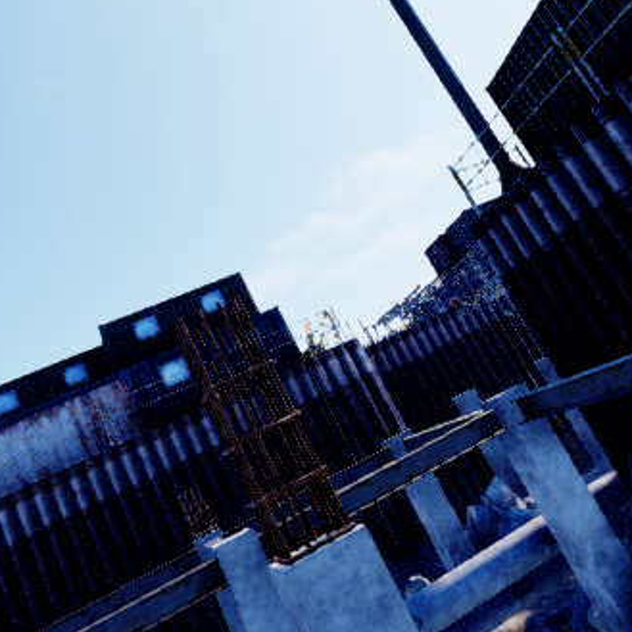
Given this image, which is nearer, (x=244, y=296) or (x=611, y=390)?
(x=611, y=390)

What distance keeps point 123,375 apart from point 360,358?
802 centimetres

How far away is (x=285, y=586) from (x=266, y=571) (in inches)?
191

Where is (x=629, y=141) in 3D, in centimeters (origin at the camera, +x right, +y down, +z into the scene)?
(452, -255, 916)

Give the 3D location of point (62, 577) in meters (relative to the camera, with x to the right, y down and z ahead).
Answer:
(-6.82, 6.97, 16.23)

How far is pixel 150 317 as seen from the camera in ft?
79.0

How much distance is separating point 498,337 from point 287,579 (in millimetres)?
24124

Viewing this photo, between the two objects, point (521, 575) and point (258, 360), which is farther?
point (521, 575)

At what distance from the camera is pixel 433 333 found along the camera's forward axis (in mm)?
25756

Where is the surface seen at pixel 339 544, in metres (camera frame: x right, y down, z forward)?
(0.13, 1.44, 3.95)

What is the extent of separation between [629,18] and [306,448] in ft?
30.5

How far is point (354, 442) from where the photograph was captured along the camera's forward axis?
1933cm

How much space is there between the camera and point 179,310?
2444 centimetres

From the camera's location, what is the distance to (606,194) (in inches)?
392

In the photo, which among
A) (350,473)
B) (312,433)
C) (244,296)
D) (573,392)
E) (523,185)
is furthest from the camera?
(244,296)

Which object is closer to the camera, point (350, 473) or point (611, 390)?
point (611, 390)

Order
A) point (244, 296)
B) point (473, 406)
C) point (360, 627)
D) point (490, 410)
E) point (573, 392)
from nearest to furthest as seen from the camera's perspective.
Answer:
point (360, 627) → point (573, 392) → point (490, 410) → point (473, 406) → point (244, 296)

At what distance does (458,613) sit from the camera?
11.0m

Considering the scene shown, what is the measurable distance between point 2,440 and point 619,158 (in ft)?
60.9

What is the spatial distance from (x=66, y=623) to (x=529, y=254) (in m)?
11.6

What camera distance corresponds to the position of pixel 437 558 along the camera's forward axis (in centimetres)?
1836

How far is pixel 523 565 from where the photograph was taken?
37.6 feet

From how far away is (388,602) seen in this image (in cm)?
391
